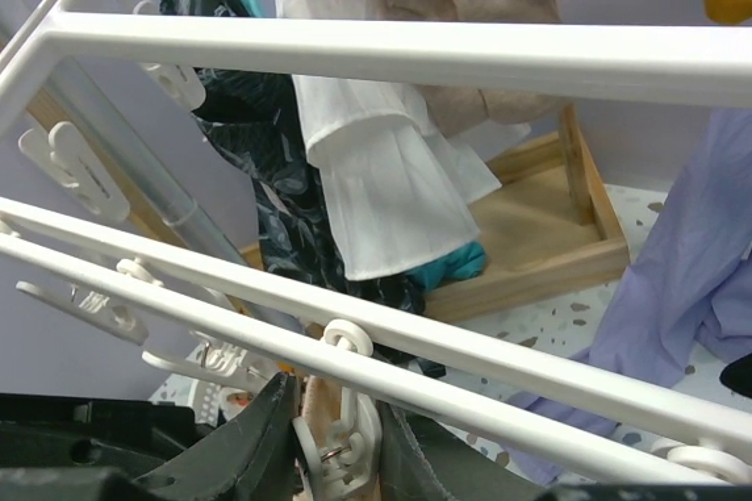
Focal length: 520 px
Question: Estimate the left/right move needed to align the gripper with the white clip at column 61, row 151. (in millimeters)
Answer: Roughly 116 mm to the left for the white clip at column 61, row 151.

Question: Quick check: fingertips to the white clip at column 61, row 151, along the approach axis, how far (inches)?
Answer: Something like 4.4 in.

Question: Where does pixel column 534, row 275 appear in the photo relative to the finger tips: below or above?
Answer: In the photo, pixel column 534, row 275 is above the finger tips.

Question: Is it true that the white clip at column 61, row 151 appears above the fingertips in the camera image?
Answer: Yes.

